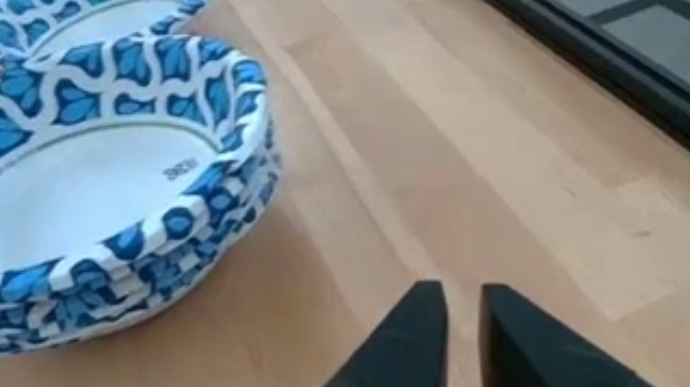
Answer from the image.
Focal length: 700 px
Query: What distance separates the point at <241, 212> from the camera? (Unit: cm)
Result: 27.5 centimetres
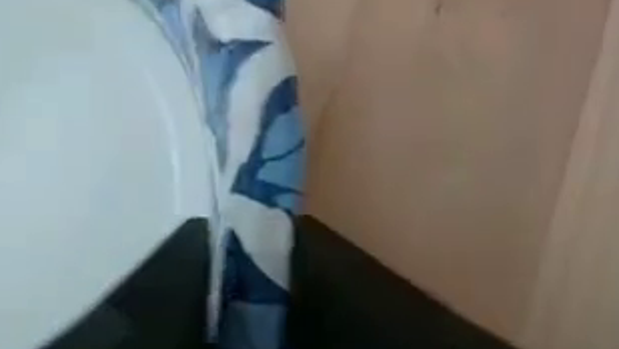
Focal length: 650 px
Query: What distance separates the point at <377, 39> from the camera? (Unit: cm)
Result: 15.0 centimetres
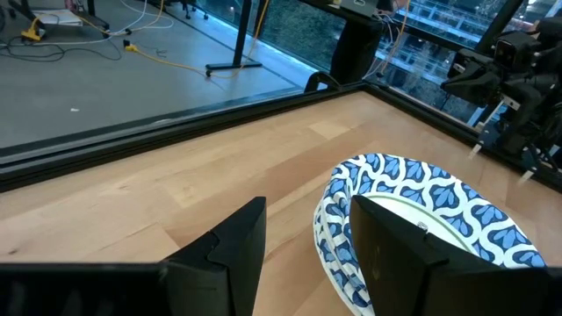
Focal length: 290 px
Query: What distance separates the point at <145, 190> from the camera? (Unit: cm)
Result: 29.4 centimetres
